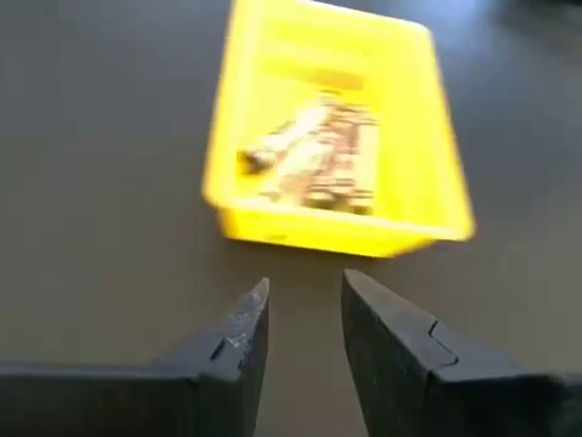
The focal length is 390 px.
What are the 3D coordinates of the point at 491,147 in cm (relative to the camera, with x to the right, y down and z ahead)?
(14.7, -5.2, 30.2)

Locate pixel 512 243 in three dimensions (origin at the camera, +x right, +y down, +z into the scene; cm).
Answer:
(13.8, 1.6, 25.7)

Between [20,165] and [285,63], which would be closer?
[20,165]

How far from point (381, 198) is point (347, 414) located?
0.401ft

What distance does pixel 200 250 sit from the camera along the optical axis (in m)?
0.203

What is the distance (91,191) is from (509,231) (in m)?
0.255

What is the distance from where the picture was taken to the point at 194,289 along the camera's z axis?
0.192 m

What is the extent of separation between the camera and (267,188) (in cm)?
22.1

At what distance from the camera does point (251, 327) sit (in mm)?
73

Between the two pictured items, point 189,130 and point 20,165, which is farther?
point 189,130

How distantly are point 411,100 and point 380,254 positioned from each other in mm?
94

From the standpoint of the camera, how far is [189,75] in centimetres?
26.2

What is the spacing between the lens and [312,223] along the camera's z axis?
0.585 ft

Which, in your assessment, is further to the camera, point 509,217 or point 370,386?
point 509,217

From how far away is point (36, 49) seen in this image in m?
0.242

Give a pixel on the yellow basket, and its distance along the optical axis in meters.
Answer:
(335, 135), 0.251 meters

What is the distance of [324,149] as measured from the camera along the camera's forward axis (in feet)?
0.800
